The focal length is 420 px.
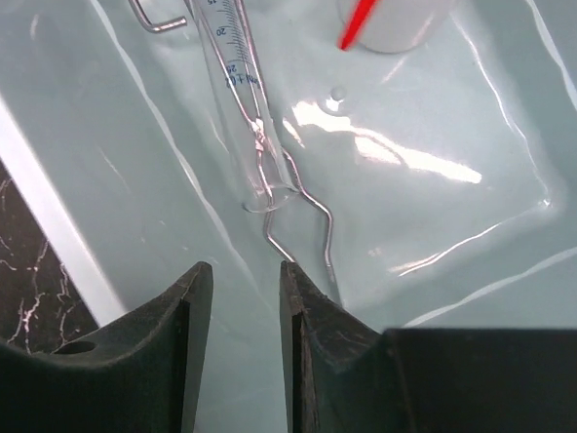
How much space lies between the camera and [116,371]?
0.059 meters

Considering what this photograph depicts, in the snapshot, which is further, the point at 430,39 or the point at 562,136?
the point at 430,39

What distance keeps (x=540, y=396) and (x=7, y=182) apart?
32.9cm

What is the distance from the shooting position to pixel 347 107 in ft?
0.809

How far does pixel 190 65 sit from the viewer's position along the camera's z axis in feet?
0.824

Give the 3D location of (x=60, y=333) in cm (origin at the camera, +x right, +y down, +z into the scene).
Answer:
(-16.4, 8.4, 29.3)

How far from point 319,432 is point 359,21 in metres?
0.212

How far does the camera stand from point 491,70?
0.754ft

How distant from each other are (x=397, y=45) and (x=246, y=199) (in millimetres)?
122

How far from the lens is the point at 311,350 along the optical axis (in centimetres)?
7.6

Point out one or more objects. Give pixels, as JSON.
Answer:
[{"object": "bent steel wire", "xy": [328, 220]}, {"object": "graduated glass tube", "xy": [246, 111]}]

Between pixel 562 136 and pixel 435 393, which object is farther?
pixel 562 136

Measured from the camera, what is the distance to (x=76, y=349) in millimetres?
70

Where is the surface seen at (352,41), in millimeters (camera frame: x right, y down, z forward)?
(35, -97, 236)

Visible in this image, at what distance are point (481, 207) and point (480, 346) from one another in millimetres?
232

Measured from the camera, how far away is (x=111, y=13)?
234 mm

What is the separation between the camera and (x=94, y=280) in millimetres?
131

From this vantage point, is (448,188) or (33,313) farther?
(33,313)
